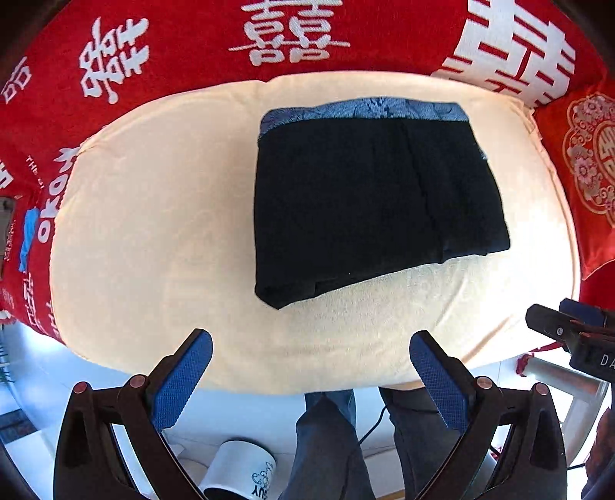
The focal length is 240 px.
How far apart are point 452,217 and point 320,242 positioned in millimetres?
132

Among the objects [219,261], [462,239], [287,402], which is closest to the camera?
[462,239]

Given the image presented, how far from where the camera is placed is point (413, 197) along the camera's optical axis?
0.671 ft

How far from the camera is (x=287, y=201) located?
0.209 m

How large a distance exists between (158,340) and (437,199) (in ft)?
1.261

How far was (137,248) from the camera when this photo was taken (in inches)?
11.81

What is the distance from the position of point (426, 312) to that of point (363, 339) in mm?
81

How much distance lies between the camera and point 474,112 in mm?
298

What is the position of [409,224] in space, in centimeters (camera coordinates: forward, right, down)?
(20.4, 9.2, -3.3)

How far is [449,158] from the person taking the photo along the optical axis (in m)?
0.207

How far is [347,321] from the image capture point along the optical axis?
25.3 centimetres

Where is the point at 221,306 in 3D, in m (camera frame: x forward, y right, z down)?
(0.273, -0.106, 0.056)

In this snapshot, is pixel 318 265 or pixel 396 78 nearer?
pixel 318 265

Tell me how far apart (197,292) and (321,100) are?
0.338 m

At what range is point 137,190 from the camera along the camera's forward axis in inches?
12.37

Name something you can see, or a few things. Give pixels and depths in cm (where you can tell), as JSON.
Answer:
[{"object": "dark pants", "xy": [369, 200], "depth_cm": 20.8}, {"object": "white cup", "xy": [238, 473]}, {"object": "cream cloth", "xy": [154, 239], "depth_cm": 30.0}]

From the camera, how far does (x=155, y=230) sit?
302 mm

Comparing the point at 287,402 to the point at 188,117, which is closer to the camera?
the point at 188,117
